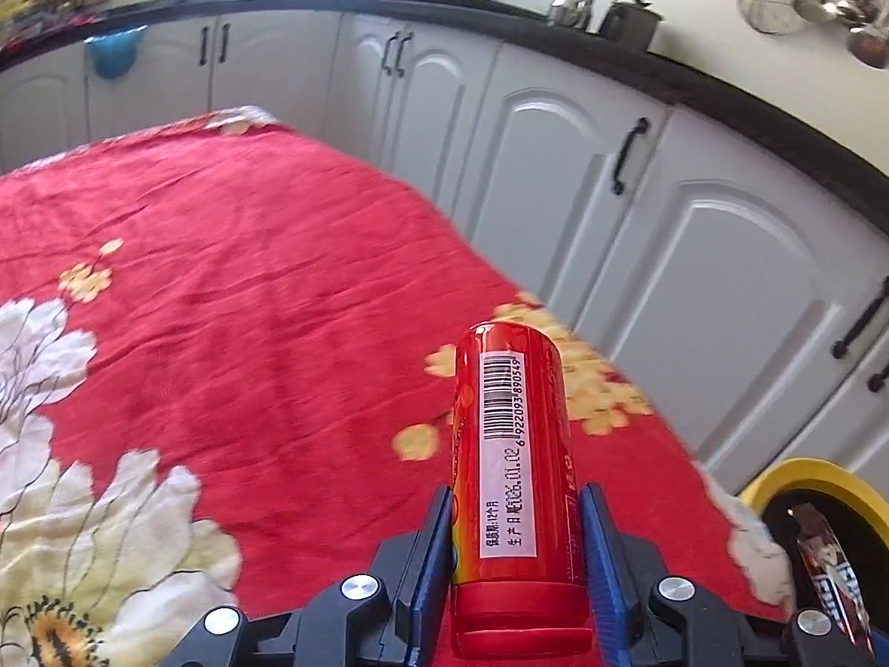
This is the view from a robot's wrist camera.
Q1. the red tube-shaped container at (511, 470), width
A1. Around 3.0 centimetres across.

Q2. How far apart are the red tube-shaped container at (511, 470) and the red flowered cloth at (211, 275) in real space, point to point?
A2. It's about 21.4 centimetres.

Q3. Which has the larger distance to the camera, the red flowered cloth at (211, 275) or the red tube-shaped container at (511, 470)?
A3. Farther: the red flowered cloth

